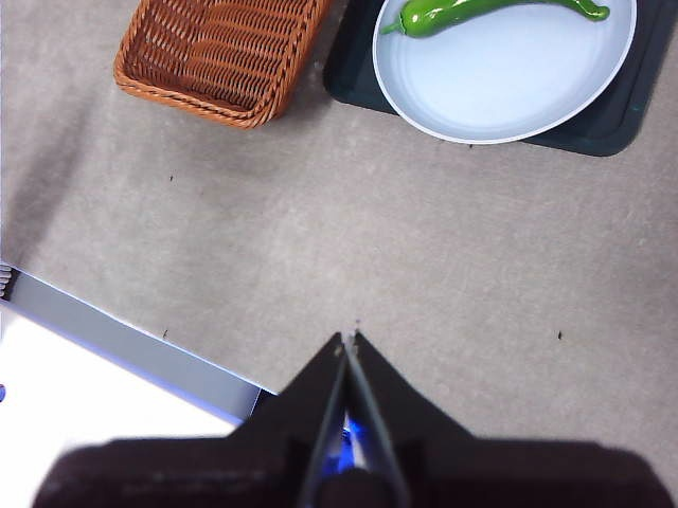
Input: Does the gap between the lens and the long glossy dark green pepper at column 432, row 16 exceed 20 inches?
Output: no
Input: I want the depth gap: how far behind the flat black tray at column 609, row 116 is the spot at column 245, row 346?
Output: 2.7 inches
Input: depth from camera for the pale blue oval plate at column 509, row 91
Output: 15.4 inches
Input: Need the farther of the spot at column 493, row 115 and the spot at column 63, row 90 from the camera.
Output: the spot at column 63, row 90
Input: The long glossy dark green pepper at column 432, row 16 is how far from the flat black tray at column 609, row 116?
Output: 6.4 inches
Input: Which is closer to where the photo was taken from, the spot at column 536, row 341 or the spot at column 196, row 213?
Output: the spot at column 536, row 341
